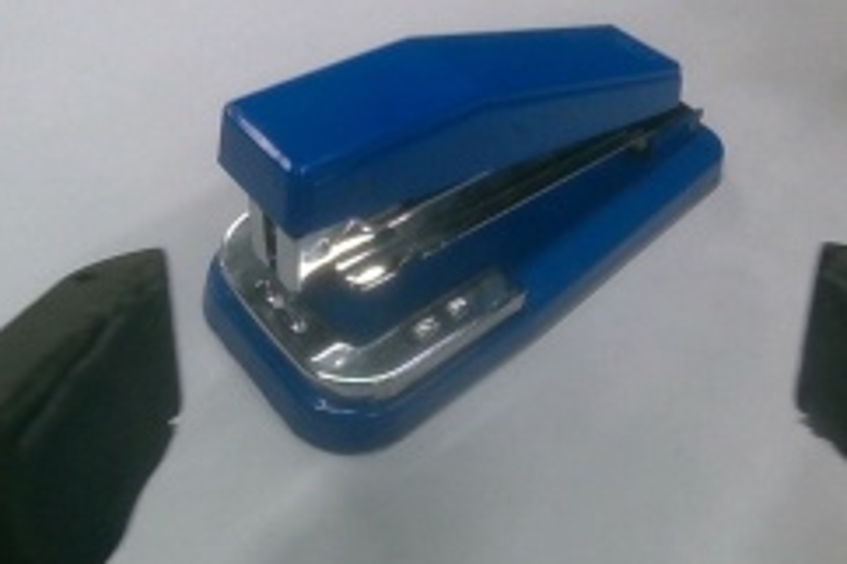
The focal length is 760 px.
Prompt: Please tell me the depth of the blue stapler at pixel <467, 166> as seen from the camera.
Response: Maybe 14.0 centimetres.

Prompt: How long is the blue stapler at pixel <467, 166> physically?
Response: Maybe 11.3 centimetres.

